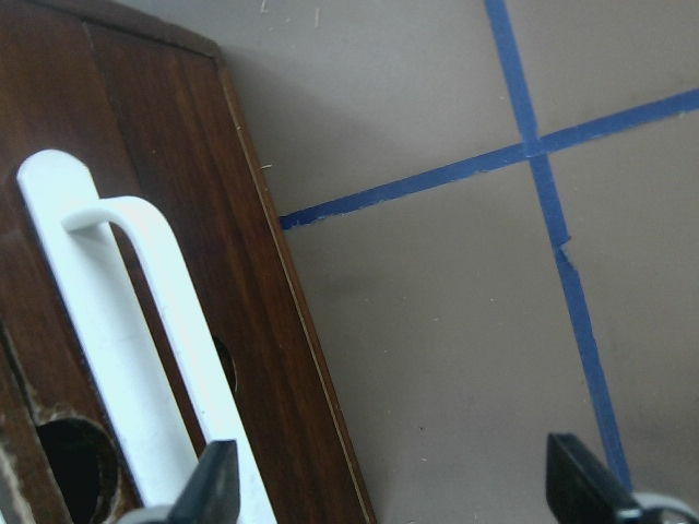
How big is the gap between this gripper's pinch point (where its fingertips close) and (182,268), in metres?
0.090

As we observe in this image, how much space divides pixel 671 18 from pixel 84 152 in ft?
0.894

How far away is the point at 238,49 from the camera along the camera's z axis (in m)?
0.313

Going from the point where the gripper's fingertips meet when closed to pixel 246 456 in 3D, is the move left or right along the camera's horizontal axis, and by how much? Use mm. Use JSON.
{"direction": "left", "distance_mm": 49}

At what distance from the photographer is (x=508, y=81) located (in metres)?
0.271

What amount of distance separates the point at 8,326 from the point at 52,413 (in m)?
0.030

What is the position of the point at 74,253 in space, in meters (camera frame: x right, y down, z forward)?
(-0.095, -0.002, 0.170)

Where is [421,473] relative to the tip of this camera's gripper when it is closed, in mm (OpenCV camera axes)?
(32, 82, 174)

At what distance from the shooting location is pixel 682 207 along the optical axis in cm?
25.8

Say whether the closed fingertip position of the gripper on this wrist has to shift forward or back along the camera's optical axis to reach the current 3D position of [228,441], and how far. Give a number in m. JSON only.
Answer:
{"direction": "back", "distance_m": 0.019}

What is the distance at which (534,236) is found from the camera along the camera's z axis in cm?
28.3

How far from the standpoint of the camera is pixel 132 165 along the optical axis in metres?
0.214

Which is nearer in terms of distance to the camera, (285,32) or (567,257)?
(567,257)

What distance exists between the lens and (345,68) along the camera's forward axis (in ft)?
0.971

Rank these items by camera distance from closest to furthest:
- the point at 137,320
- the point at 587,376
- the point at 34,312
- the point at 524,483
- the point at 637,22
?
the point at 34,312 → the point at 137,320 → the point at 637,22 → the point at 587,376 → the point at 524,483

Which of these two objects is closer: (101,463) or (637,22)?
(101,463)

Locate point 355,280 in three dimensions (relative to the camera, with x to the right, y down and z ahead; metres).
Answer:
(0.000, 0.013, 0.321)

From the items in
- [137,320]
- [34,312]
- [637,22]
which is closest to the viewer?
[34,312]

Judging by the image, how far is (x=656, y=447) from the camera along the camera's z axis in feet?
0.934

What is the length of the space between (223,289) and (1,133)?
0.388 ft

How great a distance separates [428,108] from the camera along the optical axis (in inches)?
11.28

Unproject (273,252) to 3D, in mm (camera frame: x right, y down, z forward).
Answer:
(-51, -4, 311)

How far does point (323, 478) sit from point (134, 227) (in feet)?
0.672

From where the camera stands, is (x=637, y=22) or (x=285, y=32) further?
(x=285, y=32)

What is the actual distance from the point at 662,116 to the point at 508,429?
0.195 m

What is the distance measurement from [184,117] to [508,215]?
7.19 inches

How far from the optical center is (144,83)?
0.235 metres
